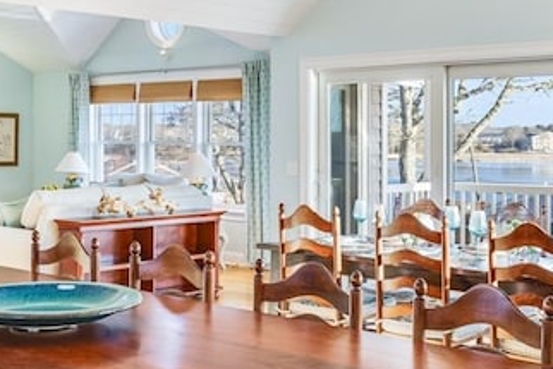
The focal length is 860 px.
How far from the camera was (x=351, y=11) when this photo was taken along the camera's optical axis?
701 cm

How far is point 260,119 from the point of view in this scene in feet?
30.2

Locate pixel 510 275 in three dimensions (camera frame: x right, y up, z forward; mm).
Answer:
(1033, -399, 3858)

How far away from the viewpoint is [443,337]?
14.3ft

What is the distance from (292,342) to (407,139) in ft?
15.9

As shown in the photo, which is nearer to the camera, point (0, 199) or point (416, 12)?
point (416, 12)

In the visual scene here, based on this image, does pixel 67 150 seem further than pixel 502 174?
Yes

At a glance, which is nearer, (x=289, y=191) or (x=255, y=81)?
(x=289, y=191)

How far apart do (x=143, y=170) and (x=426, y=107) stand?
5.03 m

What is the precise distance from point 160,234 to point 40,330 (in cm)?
495

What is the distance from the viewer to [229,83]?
9.60 metres

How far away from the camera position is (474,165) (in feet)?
21.1

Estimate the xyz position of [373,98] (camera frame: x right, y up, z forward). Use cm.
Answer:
(79, 70, 703)

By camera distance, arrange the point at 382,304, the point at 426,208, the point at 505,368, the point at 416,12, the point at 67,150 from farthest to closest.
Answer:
the point at 67,150
the point at 416,12
the point at 426,208
the point at 382,304
the point at 505,368

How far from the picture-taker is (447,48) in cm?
646

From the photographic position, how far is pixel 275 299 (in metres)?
2.65

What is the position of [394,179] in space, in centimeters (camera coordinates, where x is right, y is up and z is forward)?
(94, 4, 694)

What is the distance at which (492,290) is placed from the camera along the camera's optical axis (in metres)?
2.23

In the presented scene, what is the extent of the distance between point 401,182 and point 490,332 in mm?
2583

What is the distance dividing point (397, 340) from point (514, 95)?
434 centimetres

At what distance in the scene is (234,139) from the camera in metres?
9.87

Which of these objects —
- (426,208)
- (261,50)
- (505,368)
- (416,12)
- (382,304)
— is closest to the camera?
(505,368)

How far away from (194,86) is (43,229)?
156 inches
